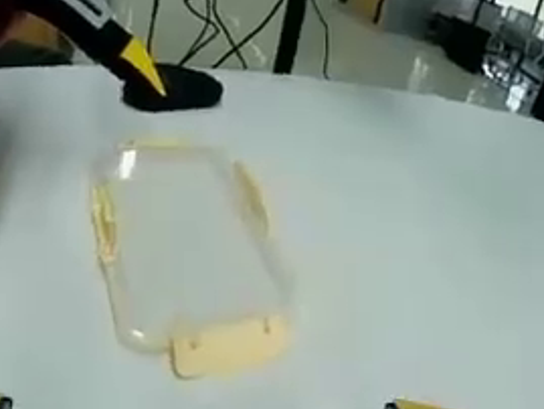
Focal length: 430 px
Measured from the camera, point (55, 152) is 31.4 centimetres away.
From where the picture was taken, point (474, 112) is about 64.8 centimetres away.
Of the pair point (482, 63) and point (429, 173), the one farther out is point (482, 63).
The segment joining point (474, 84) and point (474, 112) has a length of 339.3 centimetres.
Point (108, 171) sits 31.1 centimetres from the camera.
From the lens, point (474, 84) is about 351.6 centimetres away.
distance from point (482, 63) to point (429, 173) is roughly 428.8 centimetres
